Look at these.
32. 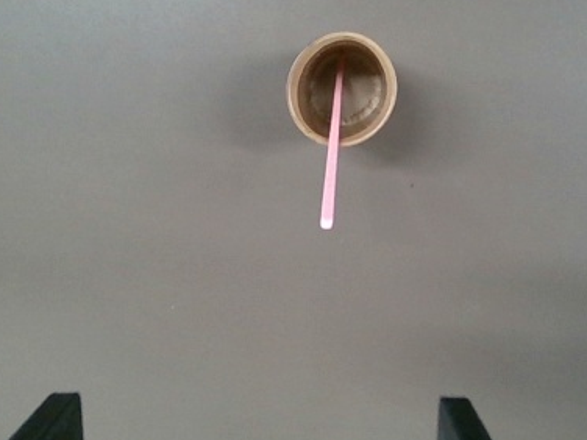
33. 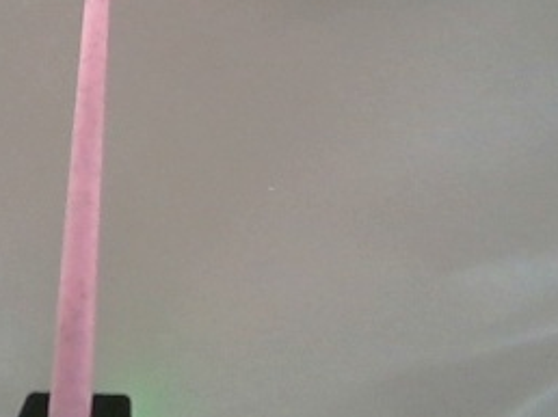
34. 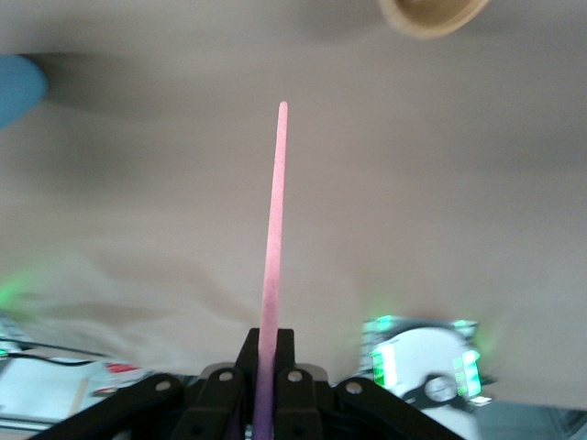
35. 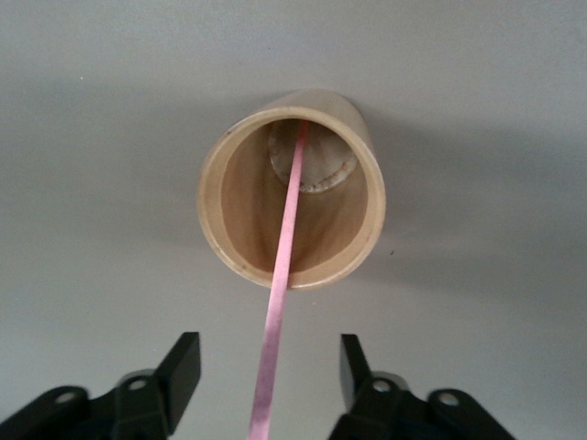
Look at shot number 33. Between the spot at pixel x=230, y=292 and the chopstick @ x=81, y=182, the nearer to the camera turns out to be the chopstick @ x=81, y=182.
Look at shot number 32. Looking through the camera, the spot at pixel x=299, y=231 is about 59.6 centimeters away.
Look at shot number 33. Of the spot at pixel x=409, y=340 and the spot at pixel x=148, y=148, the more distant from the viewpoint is the spot at pixel x=409, y=340.
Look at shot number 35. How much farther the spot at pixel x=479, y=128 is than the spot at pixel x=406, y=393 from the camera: 13.2 centimeters.
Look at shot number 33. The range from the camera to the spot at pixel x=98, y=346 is 57.4 centimeters.
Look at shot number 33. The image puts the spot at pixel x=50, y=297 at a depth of 53.4 centimeters.
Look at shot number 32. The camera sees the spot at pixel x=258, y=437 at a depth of 64.7 centimeters.
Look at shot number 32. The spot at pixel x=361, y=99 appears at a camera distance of 55.7 centimeters.
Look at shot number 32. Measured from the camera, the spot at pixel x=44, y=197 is 61.9 centimeters away.
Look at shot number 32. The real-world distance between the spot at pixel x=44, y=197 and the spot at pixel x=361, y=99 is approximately 33.5 centimeters.
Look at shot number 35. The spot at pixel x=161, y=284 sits 34.0 centimeters from the camera.
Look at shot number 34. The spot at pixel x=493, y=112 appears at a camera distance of 40.8 centimeters.
